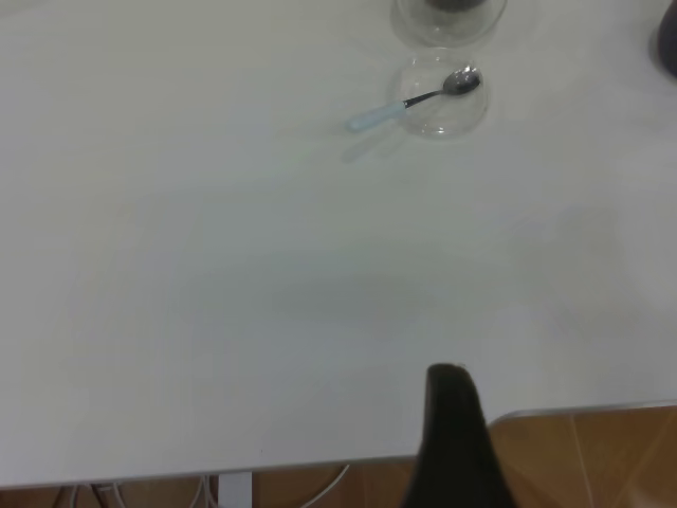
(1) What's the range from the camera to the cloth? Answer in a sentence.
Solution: This photo doesn't show any cloth.
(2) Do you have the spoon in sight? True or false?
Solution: true
